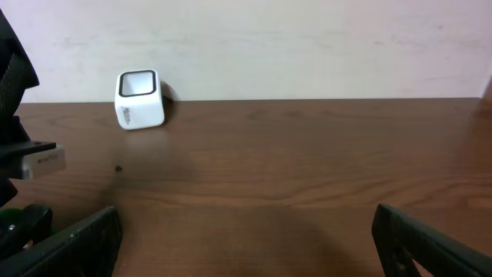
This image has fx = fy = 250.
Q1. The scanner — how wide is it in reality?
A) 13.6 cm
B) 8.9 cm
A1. B

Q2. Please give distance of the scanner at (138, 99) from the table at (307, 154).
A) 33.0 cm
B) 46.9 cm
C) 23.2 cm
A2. A

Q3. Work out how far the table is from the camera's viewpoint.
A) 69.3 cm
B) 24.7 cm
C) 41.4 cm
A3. C

